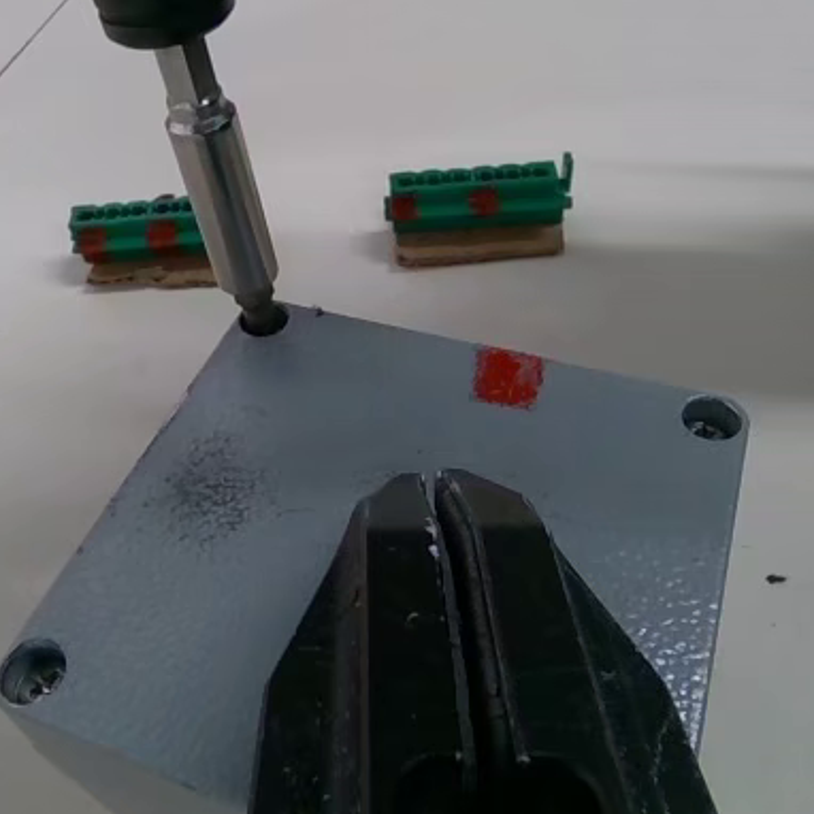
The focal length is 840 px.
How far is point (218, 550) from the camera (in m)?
0.11
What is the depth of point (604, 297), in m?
0.21
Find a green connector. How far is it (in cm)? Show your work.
Location: (512, 192)
Edges: (384, 208), (570, 188)
Size in pixels = √((570 - 384)² + (208 - 188)²) = 187 px
Physical size ≈ 4.9 cm
Depth = focal length × physical size / size in pixels = 840 × 4.9 / 187 = 22.0 cm
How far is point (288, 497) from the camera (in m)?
0.11
